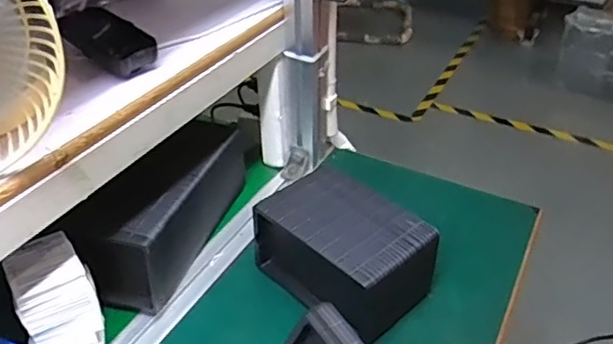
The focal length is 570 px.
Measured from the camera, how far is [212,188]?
69.0cm

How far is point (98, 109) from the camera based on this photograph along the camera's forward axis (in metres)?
0.48

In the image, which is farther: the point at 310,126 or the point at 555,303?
the point at 555,303

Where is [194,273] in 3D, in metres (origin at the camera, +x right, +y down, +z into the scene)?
(-0.128, 0.116, 0.659)

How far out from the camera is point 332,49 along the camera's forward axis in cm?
73.2

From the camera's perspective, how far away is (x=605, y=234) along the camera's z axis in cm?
174.5

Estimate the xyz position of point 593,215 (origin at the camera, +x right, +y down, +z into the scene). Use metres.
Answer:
(0.891, 0.134, 1.777)

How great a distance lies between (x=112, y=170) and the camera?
499mm

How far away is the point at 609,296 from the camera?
1.71 metres

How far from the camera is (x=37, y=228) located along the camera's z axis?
1.433ft

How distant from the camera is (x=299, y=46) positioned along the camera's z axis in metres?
0.69

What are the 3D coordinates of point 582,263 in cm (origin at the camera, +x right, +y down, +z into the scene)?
(85.4, 28.3, 177.0)

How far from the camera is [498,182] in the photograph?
2081 mm

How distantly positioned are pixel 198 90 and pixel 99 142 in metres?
0.14

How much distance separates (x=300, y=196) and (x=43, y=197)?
0.26m

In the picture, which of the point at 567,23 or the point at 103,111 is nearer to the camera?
the point at 103,111

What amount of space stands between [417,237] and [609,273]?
1430 mm

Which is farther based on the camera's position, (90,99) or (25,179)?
(90,99)

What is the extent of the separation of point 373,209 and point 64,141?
305 millimetres

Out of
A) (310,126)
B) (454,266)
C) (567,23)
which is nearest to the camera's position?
(454,266)

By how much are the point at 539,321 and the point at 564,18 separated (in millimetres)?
1236

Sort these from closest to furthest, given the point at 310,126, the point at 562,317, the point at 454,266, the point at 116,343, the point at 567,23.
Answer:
the point at 116,343 → the point at 454,266 → the point at 310,126 → the point at 562,317 → the point at 567,23

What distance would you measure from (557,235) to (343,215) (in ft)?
4.83
